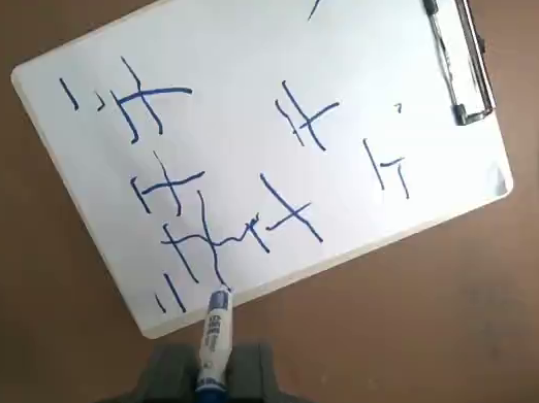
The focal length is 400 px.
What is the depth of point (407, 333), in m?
0.329
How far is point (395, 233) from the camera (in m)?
0.308
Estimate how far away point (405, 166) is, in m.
0.297
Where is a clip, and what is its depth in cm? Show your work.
Location: (455, 54)
Edge pixels: (439, 59), (478, 48)
Span in pixels = √((478 − 439)² + (59 − 48)²) = 41 px
Physical span ≈ 2.8 cm
Depth = focal length × physical span / span in pixels = 400 × 2.8 / 41 = 27.3 cm
